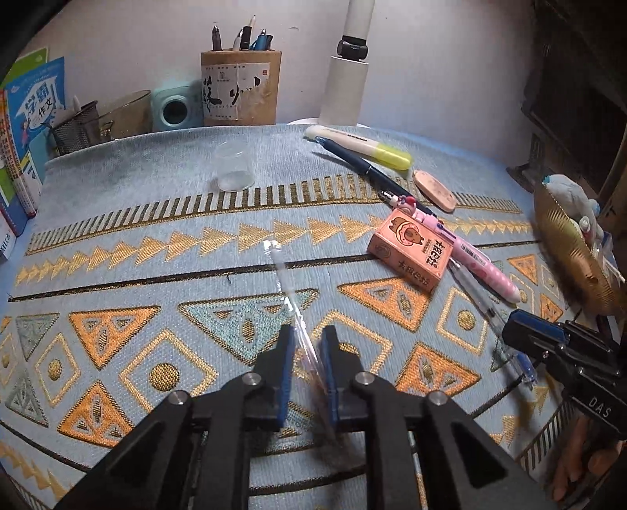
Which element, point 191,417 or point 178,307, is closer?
point 191,417

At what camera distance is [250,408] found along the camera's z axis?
68 millimetres

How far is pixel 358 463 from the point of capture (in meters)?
0.088

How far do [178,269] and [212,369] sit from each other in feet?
0.230

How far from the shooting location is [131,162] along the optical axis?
0.603ft

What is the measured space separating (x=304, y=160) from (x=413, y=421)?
0.695 ft

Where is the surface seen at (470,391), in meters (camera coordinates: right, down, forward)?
(0.102, 0.077, 0.112)

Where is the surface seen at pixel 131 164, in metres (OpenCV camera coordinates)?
(-0.185, -0.109, 0.185)

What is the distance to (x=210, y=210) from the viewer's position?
0.575ft

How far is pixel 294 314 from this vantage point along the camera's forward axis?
13.4 centimetres

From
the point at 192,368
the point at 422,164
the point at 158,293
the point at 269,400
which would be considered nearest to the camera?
the point at 269,400

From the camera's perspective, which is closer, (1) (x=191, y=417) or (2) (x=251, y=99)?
(1) (x=191, y=417)

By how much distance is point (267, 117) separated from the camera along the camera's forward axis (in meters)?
0.237

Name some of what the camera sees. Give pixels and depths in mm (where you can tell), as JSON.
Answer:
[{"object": "clear tube", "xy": [292, 302]}, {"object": "patterned cloth", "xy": [117, 204], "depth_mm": 171}]

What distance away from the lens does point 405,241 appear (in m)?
0.151

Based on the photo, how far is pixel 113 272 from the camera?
132mm

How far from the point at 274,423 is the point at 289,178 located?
190mm

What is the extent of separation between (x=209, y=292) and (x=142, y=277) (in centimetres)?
5.3
